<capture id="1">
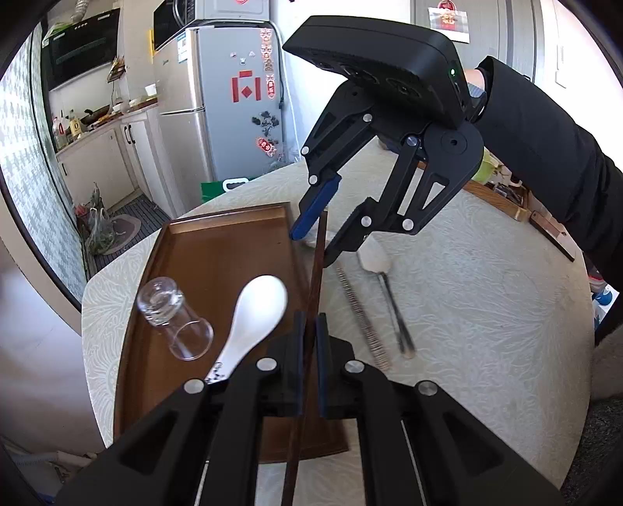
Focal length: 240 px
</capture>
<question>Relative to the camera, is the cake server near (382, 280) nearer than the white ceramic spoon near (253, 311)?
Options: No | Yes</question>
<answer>No</answer>
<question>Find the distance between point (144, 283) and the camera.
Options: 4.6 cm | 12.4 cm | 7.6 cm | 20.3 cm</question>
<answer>20.3 cm</answer>
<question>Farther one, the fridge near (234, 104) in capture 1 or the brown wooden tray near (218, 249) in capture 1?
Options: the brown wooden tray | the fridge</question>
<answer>the fridge</answer>
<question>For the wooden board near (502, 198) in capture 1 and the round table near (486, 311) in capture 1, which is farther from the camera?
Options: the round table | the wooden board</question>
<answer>the wooden board</answer>
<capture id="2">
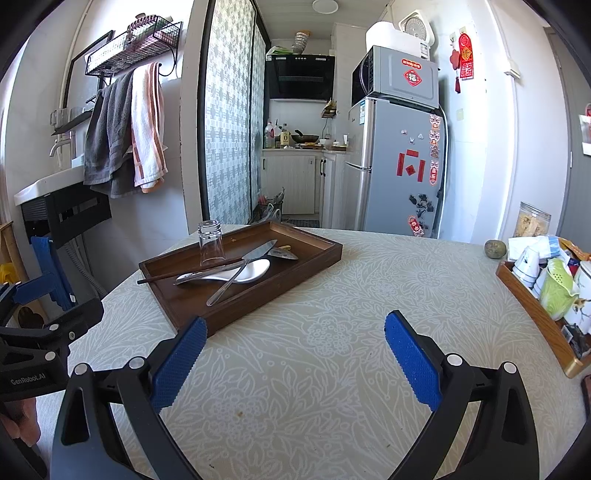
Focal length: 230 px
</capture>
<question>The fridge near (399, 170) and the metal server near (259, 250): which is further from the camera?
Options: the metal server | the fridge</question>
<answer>the fridge</answer>
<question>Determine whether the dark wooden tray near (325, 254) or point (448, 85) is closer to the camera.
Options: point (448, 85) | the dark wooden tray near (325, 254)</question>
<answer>the dark wooden tray near (325, 254)</answer>
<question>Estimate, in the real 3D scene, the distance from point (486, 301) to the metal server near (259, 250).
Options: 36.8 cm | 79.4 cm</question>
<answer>36.8 cm</answer>
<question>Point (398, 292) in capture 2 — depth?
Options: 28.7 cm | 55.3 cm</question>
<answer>28.7 cm</answer>
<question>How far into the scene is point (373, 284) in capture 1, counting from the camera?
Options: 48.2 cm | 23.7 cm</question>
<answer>23.7 cm</answer>
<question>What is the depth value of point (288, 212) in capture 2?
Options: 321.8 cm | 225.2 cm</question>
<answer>225.2 cm</answer>
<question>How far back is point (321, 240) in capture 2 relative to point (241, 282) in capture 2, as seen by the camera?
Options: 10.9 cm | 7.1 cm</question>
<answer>10.9 cm</answer>
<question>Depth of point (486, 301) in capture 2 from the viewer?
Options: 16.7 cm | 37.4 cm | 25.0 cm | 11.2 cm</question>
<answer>25.0 cm</answer>
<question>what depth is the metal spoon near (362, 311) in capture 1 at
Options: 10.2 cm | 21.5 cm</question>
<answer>21.5 cm</answer>
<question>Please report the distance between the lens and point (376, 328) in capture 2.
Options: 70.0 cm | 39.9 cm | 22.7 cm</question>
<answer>22.7 cm</answer>
